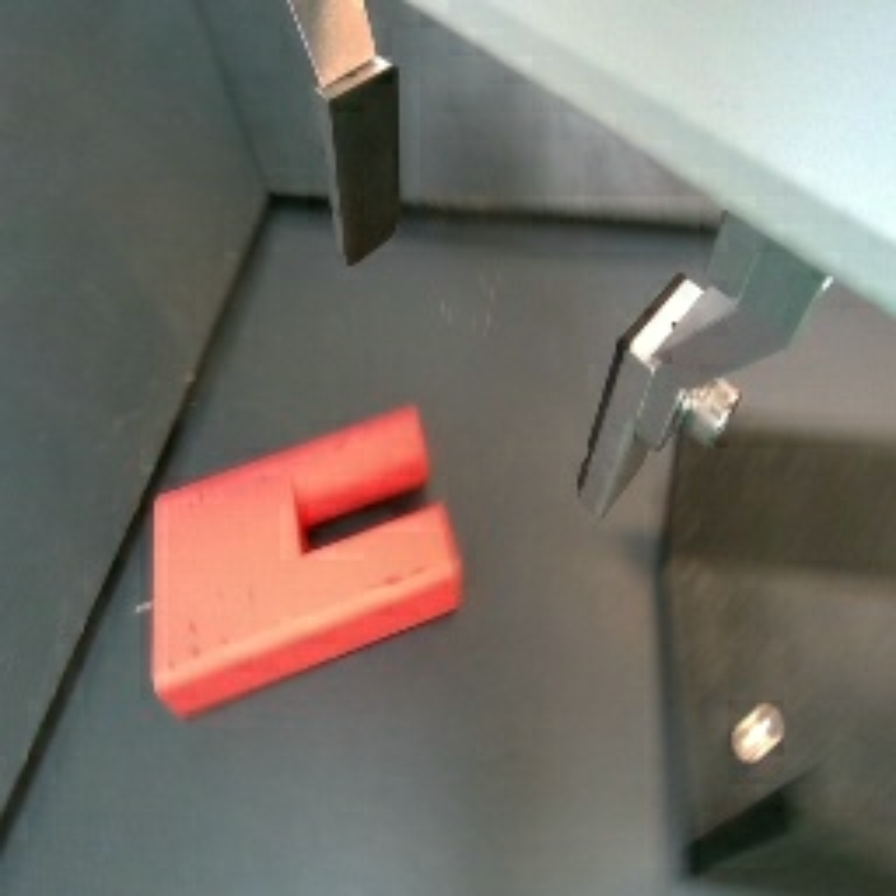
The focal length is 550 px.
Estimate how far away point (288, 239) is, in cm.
30.2
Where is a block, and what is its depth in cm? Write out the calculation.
Location: (239, 600)
Endpoints: (154, 612), (441, 509)
Apparent size = √((441 − 154)² + (612 − 509)²) = 305 px
Real size ≈ 9.9 cm
Distance = focal length × real size ÷ apparent size = 550 × 9.9 ÷ 305 = 17.9 cm
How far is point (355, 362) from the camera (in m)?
0.26
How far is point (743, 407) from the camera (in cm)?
23.6
